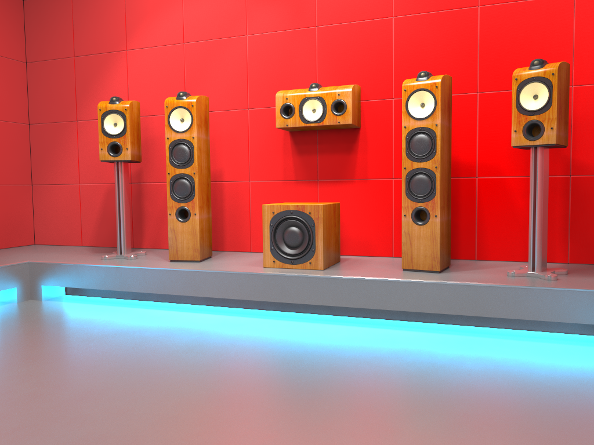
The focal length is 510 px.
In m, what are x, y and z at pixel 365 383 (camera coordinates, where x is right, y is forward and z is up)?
(0.25, 1.84, -0.58)

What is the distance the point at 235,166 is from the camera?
3625 mm

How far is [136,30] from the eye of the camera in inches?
151

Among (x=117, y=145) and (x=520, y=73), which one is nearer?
(x=520, y=73)

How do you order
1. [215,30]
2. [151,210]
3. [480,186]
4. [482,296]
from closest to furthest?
1. [482,296]
2. [480,186]
3. [215,30]
4. [151,210]

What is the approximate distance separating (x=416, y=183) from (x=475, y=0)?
1.23m

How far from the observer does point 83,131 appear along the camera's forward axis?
13.3 feet

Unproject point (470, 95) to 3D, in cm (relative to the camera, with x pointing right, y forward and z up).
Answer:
(103, 306, 75)

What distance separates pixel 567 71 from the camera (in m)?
2.51

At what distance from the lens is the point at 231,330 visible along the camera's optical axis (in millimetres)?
2549

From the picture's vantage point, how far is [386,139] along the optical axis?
3248 millimetres

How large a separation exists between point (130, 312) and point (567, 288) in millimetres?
2259

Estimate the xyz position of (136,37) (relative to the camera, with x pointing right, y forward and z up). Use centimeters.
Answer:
(-120, 383, 138)

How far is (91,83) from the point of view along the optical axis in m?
4.00

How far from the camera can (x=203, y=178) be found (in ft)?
10.6

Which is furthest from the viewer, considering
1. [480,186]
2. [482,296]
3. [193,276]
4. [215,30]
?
[215,30]

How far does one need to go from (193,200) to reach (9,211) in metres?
1.90

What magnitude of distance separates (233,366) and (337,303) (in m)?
0.75

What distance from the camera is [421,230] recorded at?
2.69 metres

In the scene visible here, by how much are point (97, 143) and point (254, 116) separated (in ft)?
4.46

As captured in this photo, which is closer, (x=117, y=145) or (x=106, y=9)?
(x=117, y=145)

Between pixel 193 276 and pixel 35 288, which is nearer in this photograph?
pixel 193 276

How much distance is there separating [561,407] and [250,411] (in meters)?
0.98
